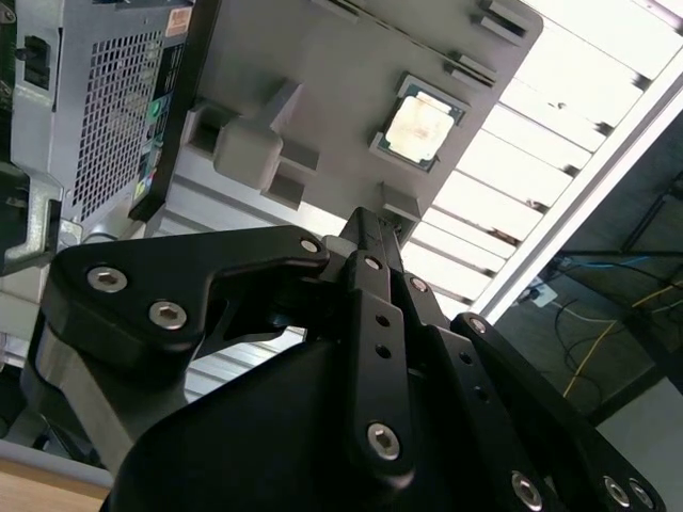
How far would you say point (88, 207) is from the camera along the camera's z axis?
0.260 meters

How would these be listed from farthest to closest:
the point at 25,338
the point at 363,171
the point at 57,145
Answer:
the point at 363,171 → the point at 25,338 → the point at 57,145

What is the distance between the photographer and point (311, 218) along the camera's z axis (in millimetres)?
395

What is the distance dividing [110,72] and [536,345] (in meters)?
1.648

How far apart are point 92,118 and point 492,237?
33.3cm

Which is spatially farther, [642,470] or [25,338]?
[642,470]

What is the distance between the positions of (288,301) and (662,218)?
1504 millimetres

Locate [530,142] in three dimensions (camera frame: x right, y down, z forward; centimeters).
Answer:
(15.9, -9.3, 35.0)

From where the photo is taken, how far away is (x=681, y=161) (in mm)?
1173

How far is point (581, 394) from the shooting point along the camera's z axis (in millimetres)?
1679

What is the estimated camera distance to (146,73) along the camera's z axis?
26.3 centimetres

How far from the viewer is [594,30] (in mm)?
305

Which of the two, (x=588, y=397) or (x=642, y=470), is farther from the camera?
(x=588, y=397)

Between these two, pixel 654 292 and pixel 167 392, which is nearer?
pixel 167 392

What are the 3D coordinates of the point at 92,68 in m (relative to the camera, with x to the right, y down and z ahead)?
(-0.118, -0.088, 0.199)

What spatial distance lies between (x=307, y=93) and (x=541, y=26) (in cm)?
17.5

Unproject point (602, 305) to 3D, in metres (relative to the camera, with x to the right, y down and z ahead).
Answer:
(0.885, 0.175, 1.411)

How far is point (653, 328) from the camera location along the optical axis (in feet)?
4.850

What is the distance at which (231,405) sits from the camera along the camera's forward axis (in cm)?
6.5

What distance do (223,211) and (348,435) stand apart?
0.358 metres

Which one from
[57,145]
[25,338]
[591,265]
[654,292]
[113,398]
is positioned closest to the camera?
[113,398]

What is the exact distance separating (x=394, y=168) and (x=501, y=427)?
30.2 cm

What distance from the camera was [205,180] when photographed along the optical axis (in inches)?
14.92
